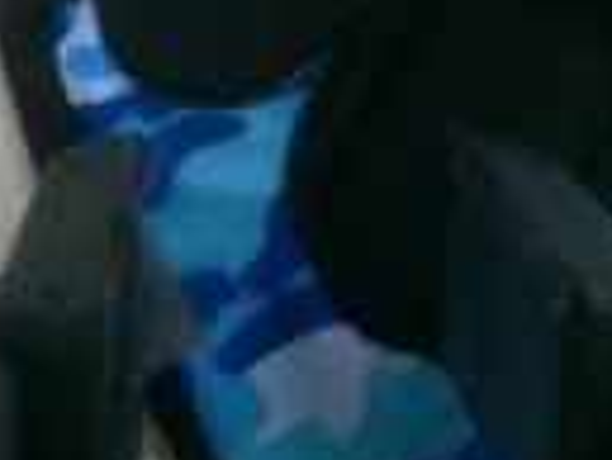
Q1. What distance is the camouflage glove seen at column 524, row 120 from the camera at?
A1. Maybe 0.116 m.

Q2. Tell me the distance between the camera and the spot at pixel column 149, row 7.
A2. Close to 0.114 m.

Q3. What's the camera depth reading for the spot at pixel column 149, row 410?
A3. 0.100 m, roughly.

